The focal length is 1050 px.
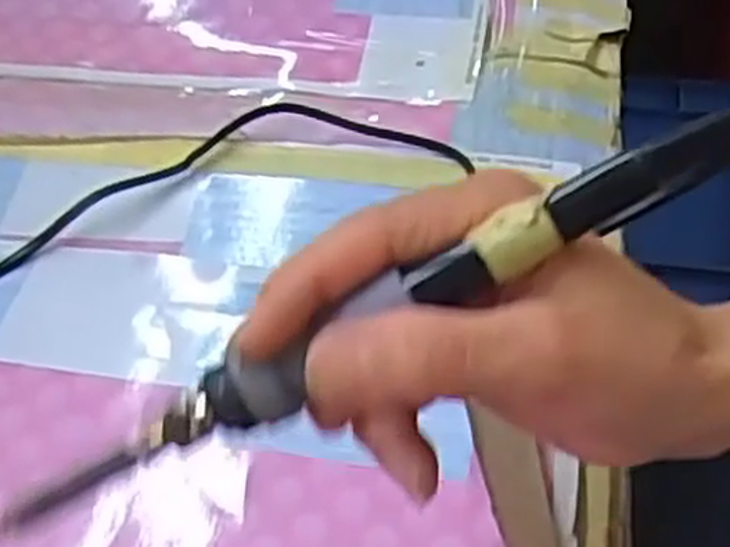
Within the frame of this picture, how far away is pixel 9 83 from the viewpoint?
0.518 meters

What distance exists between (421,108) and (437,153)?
0.027 metres

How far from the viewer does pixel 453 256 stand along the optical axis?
250 millimetres

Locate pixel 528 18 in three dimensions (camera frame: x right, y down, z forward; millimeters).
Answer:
(79, -124, 502)

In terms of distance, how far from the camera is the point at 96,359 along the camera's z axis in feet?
1.330

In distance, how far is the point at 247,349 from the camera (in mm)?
244

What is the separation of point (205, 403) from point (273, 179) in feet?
0.689

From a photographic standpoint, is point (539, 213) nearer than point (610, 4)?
Yes

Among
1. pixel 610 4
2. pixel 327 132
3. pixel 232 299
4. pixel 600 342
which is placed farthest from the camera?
pixel 610 4

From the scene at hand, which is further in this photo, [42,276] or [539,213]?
[42,276]

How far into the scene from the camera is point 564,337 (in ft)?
0.791

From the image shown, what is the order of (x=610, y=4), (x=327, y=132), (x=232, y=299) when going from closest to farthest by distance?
(x=232, y=299), (x=327, y=132), (x=610, y=4)

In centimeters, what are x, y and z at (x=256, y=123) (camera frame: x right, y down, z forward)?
(-4.8, -6.7, 47.0)

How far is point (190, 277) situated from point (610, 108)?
20.7cm

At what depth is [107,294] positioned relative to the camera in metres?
0.426

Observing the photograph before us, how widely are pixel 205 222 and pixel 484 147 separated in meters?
0.123

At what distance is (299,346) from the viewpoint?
9.67 inches

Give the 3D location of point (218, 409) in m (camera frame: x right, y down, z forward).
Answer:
(-0.034, 0.032, 0.249)

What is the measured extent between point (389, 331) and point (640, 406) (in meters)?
0.067

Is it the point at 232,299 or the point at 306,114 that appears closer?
the point at 232,299

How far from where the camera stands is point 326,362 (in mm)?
238

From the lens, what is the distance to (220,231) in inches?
17.19

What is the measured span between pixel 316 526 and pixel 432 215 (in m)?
0.143
